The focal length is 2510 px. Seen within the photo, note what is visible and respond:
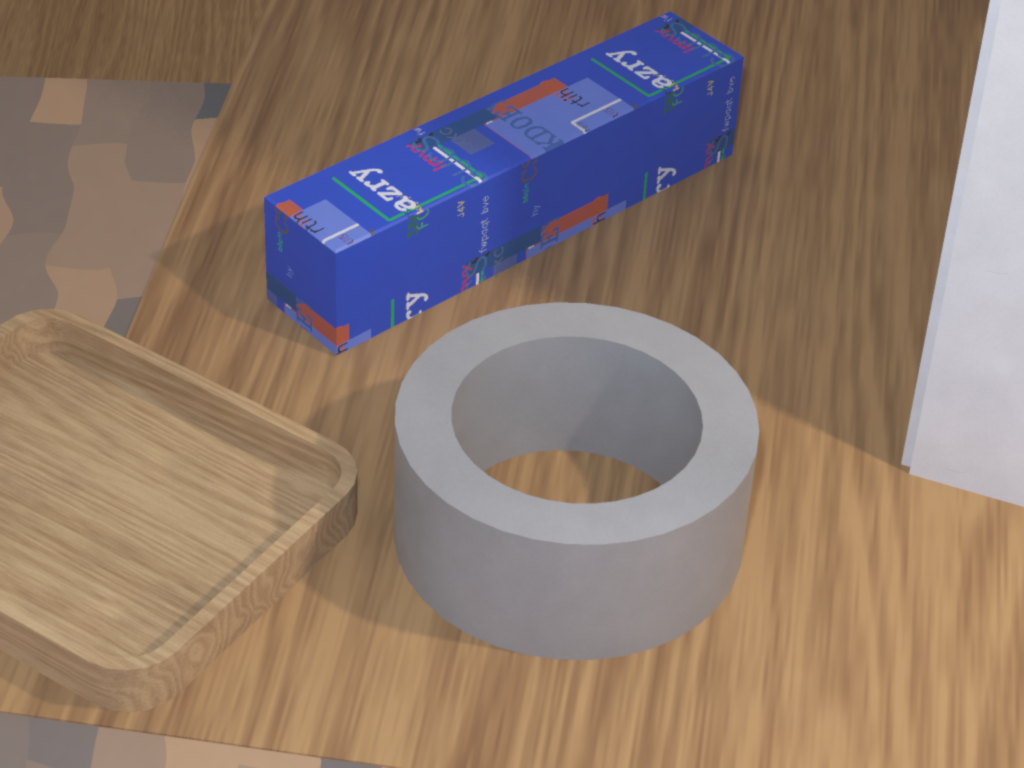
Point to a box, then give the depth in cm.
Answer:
[498,180], 85.5 cm

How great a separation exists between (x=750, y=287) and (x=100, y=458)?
239 mm

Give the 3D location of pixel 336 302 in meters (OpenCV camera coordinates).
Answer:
(-0.058, -0.027, 0.830)

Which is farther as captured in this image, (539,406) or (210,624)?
(539,406)

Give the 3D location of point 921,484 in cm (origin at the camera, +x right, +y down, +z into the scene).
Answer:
(13.2, 3.2, 81.0)

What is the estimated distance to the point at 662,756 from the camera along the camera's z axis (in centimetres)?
71.8

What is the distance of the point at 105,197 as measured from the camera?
91.0 cm

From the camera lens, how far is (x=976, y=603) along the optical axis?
0.770 m

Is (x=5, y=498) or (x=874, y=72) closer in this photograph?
(x=5, y=498)

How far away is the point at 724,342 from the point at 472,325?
113 millimetres

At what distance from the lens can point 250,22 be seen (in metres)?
2.352

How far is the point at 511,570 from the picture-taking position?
0.725m

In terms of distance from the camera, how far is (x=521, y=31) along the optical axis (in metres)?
1.003

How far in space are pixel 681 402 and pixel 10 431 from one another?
21.6 centimetres

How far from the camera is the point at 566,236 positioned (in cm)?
89.9

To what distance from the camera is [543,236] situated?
0.889m

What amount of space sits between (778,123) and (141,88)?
24.5 cm
